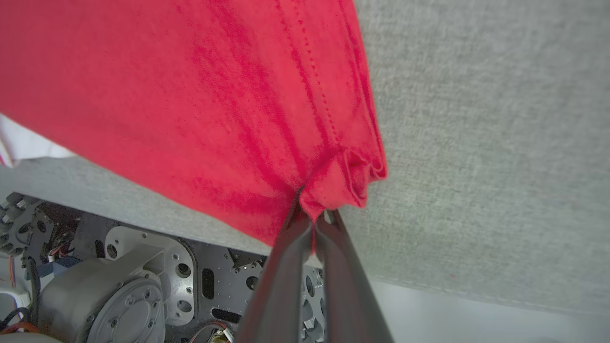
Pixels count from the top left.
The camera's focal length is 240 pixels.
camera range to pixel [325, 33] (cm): 7.1
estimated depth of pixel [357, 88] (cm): 7.5
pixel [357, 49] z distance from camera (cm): 7.1
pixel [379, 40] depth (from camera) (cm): 7.2
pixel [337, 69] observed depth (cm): 7.4
